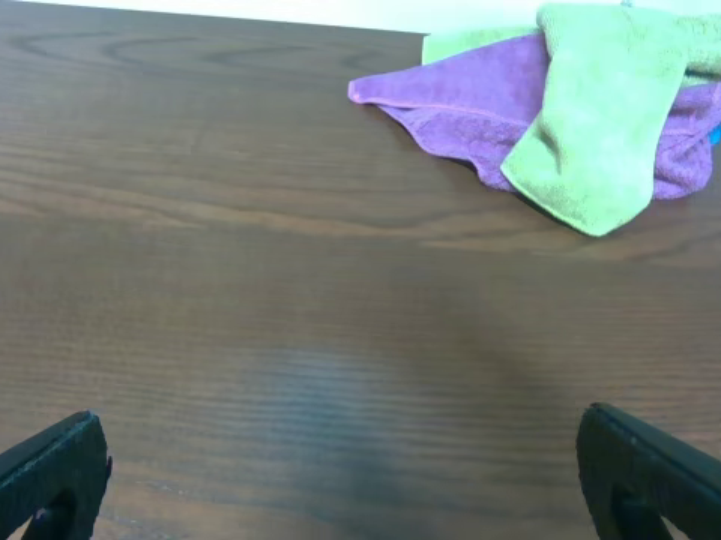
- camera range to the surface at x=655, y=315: 30 cm
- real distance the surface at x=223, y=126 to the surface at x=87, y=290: 18 cm
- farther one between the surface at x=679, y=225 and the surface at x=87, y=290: the surface at x=679, y=225
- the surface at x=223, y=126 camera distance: 39 cm
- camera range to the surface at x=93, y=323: 25 cm
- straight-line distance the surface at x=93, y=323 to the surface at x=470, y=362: 20 cm
